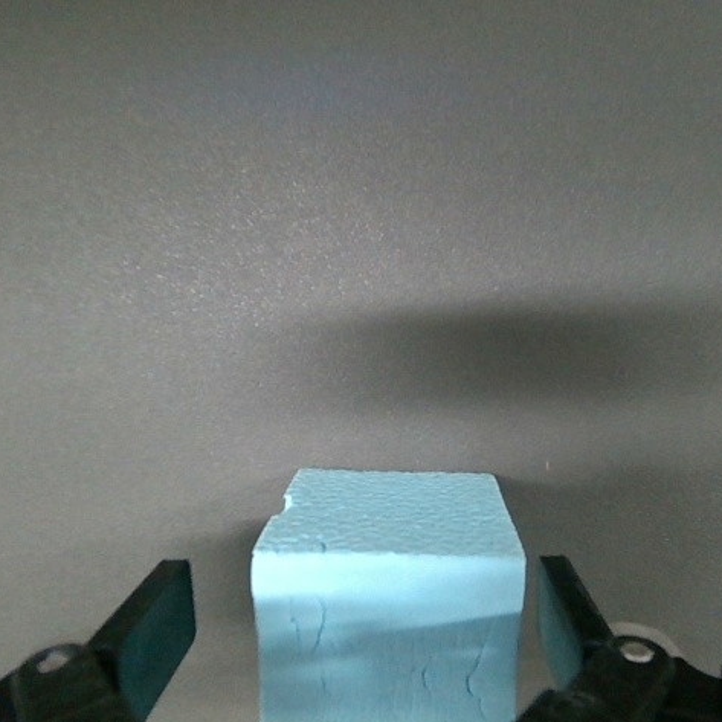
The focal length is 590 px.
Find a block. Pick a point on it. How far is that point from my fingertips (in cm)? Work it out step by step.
Where the fingertips would meet: at (367, 596), depth ≈ 16.4 cm
Block: at (388, 576), depth ≈ 11.9 cm
Forward = object depth - fingertip depth = 11.9 - 16.4 = -4.5 cm
Right of the fingertips ≈ 0.7 cm
Down from the fingertips ≈ -2.1 cm
Straight-line distance = √(forward² + right² + down²) = √((-4.5)² + 0.7² + (-2.1)²) = 5.0 cm
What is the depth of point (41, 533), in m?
0.18
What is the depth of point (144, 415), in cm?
17.2
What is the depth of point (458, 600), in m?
0.12
